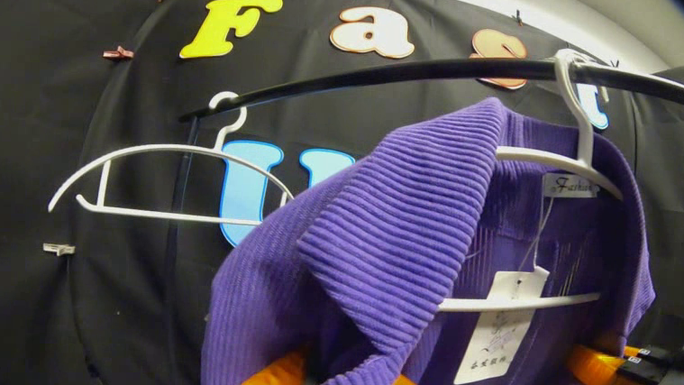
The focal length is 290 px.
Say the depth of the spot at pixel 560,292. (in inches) 4.9
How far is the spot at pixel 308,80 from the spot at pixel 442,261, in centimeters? 23.8
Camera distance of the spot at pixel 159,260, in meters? 0.639
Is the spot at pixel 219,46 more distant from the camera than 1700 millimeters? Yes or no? no
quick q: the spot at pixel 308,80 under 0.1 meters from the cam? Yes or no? no
